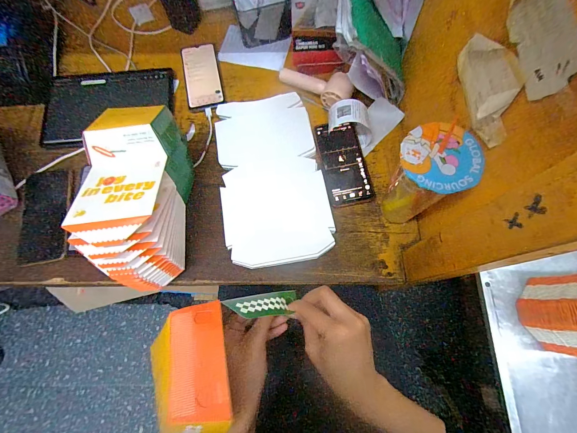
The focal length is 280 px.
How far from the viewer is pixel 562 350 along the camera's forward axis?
0.395 meters

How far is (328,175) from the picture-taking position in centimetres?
50.0

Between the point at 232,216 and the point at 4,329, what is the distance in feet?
4.578

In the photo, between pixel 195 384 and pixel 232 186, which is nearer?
pixel 195 384

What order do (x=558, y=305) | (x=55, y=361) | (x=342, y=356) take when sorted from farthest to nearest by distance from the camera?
(x=55, y=361) → (x=558, y=305) → (x=342, y=356)

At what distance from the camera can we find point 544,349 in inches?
16.38

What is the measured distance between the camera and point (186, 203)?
479mm

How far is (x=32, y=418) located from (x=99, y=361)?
0.291 m

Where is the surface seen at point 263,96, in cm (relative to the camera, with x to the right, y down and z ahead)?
(-5.3, -25.0, 57.8)

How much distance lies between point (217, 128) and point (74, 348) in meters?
1.243

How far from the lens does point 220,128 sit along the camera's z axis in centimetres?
53.7

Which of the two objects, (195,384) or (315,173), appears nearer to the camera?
(195,384)

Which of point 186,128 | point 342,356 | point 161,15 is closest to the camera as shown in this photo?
point 342,356

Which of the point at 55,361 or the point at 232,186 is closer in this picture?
the point at 232,186

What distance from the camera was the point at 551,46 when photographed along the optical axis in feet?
0.747

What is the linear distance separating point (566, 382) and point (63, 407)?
1.583m

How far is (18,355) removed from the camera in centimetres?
116.5

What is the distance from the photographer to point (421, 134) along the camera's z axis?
12.82 inches

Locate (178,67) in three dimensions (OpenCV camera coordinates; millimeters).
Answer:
(-232, -315, 588)

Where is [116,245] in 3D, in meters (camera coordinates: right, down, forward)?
(-0.209, 0.035, 0.338)

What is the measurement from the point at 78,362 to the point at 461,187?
1.533 meters

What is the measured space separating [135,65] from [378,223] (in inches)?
23.75

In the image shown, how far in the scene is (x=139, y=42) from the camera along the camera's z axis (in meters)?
0.615
